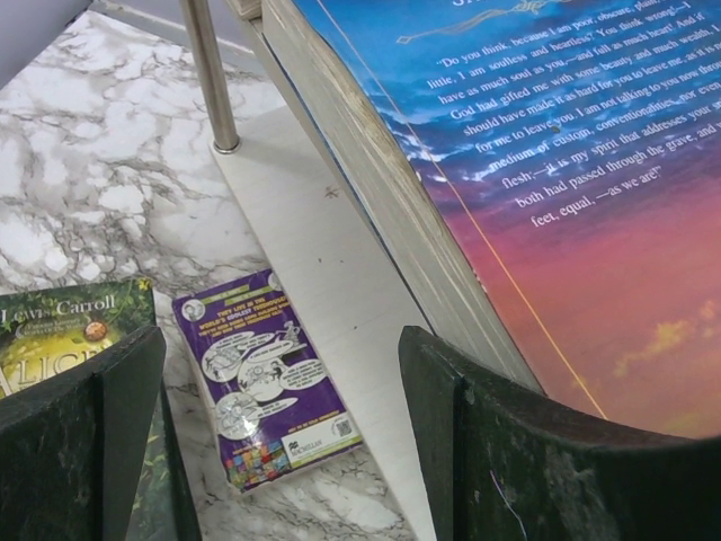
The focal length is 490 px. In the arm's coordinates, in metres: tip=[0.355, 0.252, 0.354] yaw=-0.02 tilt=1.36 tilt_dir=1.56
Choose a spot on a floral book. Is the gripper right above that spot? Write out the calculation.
Floral book: pixel (24, 335)
Going straight down, the gripper lands at: (301, 460)
Offset right in the image ≈ -0.207 m
Offset up in the image ≈ 0.077 m
Image right, in the arm's axes = (cos(yaw), sin(yaw)) = (cos(-0.02), sin(-0.02)) = (1.000, -0.020)
Image up, in the arm's axes = (-sin(yaw), cos(yaw)) = (0.020, 1.000)
Move = offset right * image right + offset up * image up = -0.207 * (1.000, -0.020) + 0.077 * (0.020, 1.000) = (-0.205, 0.081) m
Goal = tip + move = (0.355, 0.252) + (-0.205, 0.081) = (0.150, 0.333) m
Distance to move = sqrt((-0.205)^2 + 0.081^2) = 0.220 m
Lined up (within 0.02 m)? 0.220 >= 0.02, so no
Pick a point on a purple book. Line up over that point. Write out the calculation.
Purple book: pixel (282, 423)
Going straight down, the gripper lands at: (301, 460)
Offset right in the image ≈ -0.018 m
Offset up in the image ≈ 0.033 m
Image right, in the arm's axes = (cos(yaw), sin(yaw)) = (cos(-0.02), sin(-0.02)) = (1.000, -0.020)
Image up, in the arm's axes = (-sin(yaw), cos(yaw)) = (0.020, 1.000)
Move = offset right * image right + offset up * image up = -0.018 * (1.000, -0.020) + 0.033 * (0.020, 1.000) = (-0.017, 0.033) m
Goal = tip + move = (0.355, 0.252) + (-0.017, 0.033) = (0.338, 0.285) m
Distance to move = sqrt((-0.017)^2 + 0.033^2) = 0.037 m
Lined up before the move (within 0.02 m)? 0.037 >= 0.02, so no
